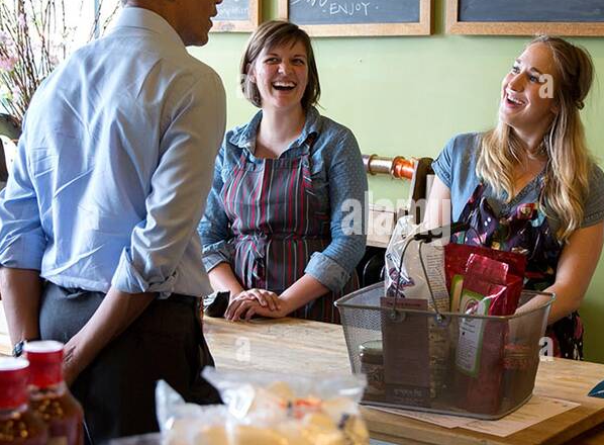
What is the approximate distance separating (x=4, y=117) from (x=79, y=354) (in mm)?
2630

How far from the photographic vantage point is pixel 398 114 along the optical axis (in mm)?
4222

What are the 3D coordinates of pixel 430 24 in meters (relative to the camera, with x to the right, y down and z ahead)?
(0.46, -0.71, 4.07)

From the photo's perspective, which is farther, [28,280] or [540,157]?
[540,157]

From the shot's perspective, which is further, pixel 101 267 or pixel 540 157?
pixel 540 157

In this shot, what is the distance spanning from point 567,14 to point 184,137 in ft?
6.98

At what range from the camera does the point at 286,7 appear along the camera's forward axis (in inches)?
177

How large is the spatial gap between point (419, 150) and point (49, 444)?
3.21 m

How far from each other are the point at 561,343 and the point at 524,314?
110cm

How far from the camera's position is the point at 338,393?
1.10 meters

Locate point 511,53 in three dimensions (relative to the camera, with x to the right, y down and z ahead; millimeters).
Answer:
(725, -585, 3895)

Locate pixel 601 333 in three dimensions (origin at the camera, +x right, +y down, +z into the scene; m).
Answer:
(1.01, 0.37, 3.75)

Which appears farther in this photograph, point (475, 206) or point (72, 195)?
point (475, 206)

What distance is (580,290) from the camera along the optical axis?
9.11ft

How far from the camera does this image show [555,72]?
2.82 m

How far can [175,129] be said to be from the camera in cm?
197

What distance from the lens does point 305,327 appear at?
2.68 m

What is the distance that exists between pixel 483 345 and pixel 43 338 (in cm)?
82

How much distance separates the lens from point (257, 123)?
3.22m

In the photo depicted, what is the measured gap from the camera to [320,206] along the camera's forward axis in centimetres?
311

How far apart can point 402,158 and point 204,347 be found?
2.10 meters
